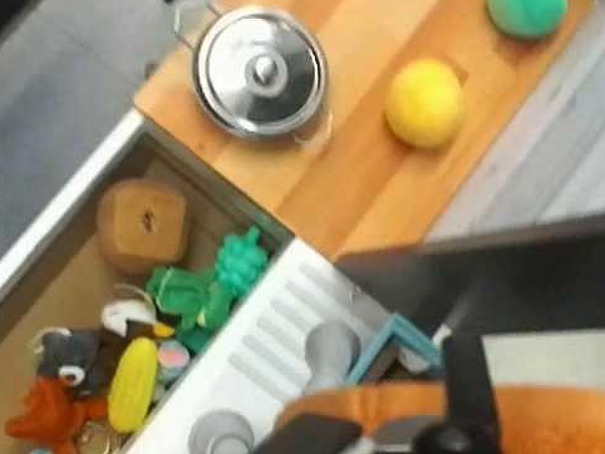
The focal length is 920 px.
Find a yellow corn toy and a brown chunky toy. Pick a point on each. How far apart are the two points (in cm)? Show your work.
Yellow corn toy: at (132, 384), depth: about 73.7 cm
Brown chunky toy: at (142, 227), depth: about 72.2 cm
Offset across the image: about 12.5 cm
Depth offset = 73.7 - 72.2 = 1.5 cm
Straight-line distance = sqrt(offset across the image^2 + depth offset^2) = sqrt(12.5^2 + 1.5^2) = 12.6 cm
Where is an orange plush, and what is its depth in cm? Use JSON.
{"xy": [47, 411], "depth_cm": 71.3}
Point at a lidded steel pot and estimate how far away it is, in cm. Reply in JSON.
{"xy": [260, 72], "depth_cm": 68.8}
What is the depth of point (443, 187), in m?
0.76
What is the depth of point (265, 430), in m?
0.71
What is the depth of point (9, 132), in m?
1.18
